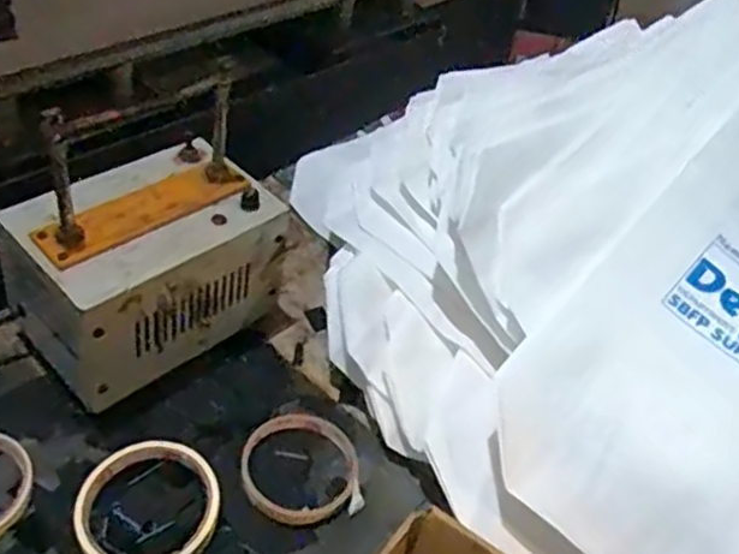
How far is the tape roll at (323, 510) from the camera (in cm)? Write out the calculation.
Endpoints: (240, 469), (360, 469)
Actual size ≈ 8.6 cm
Size in pixels = 360 - 240 = 120 px
Focal length ≈ 750 px
Depth = focal length · actual size / size in pixels = 750 · 8.6 / 120 = 53.8 cm
